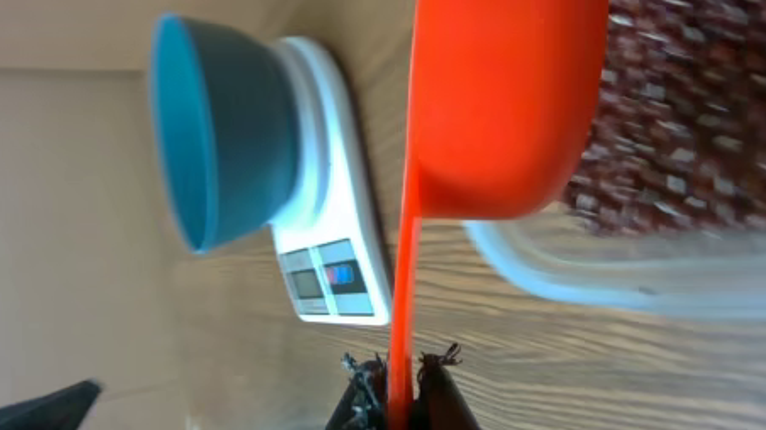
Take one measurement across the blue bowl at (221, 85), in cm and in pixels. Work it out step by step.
True size ≈ 13.5 cm
Edges: (209, 24), (243, 233)
Size in pixels = √((243 - 209)² + (233 - 24)²) = 212 px
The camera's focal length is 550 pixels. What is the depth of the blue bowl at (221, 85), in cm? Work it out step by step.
Distance = focal length × true size / size in pixels = 550 × 13.5 / 212 = 35.0 cm
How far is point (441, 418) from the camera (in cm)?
7.1
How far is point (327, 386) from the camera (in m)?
0.49
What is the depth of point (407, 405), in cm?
7.5
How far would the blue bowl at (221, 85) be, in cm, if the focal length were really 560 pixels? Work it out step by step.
Distance = focal length × true size / size in pixels = 560 × 13.5 / 212 = 35.7 cm
